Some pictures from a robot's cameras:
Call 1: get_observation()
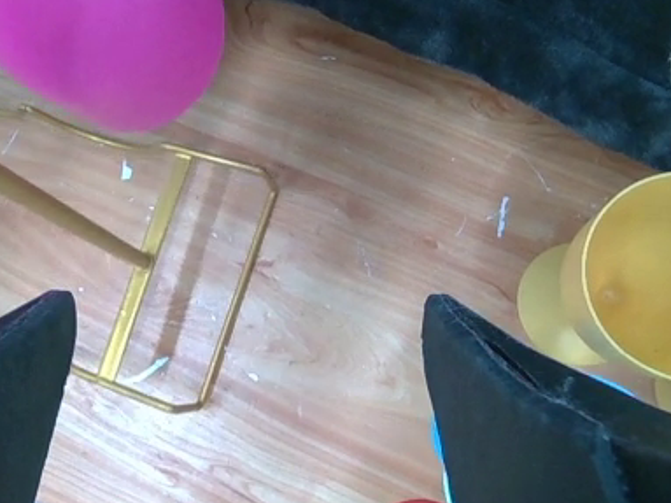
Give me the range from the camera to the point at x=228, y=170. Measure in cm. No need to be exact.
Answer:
Looks like 46 centimeters.
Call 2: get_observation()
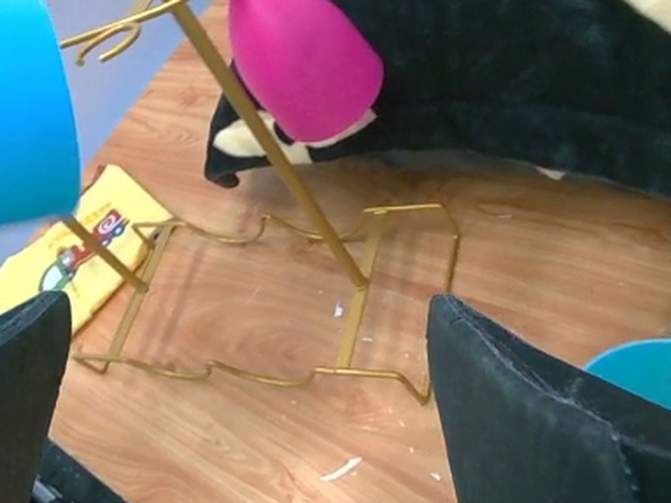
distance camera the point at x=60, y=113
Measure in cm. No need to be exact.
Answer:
I'd say 18 centimeters.
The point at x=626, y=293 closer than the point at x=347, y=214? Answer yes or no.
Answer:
Yes
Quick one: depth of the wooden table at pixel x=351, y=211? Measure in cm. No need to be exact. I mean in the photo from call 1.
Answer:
I'd estimate 45 centimeters.
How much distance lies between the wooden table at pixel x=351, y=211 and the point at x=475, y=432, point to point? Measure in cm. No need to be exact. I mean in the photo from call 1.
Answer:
I get 34 centimeters.
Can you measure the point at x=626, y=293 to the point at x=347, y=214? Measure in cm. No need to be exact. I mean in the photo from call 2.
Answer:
Best guess: 25 centimeters.
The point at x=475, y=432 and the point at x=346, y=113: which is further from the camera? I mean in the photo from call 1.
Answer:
The point at x=346, y=113 is further.
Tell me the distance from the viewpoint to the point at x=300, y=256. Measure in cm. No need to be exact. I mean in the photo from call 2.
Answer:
65 centimeters.
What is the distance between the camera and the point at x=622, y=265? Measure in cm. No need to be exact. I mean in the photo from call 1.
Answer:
36 centimeters from the camera.
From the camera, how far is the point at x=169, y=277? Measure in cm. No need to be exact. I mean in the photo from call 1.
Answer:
Approximately 45 centimeters.
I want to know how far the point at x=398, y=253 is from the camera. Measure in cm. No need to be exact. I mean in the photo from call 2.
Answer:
The depth is 60 centimeters.
